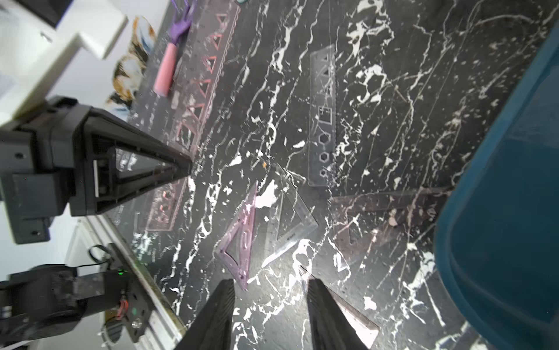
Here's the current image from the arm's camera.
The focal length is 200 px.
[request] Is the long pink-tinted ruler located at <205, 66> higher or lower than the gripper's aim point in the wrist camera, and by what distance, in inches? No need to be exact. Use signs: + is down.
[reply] -4
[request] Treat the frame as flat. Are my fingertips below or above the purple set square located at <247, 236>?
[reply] below
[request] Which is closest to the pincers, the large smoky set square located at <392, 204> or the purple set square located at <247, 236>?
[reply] large smoky set square
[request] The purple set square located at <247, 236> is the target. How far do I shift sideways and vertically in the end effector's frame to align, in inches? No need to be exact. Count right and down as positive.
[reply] -1, 4
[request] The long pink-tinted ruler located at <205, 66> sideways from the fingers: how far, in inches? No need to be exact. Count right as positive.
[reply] -5
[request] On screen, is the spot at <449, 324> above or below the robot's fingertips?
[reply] below
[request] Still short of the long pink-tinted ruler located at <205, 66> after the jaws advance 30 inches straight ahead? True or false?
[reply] false
